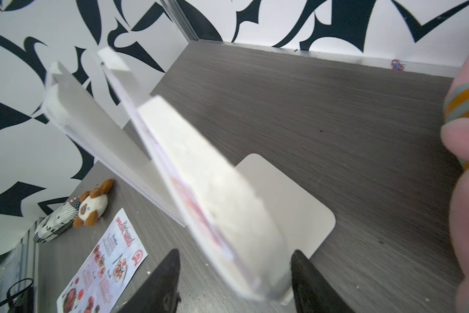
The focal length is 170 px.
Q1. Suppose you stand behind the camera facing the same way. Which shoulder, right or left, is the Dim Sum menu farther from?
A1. right

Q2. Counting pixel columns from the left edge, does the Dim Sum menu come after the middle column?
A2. no

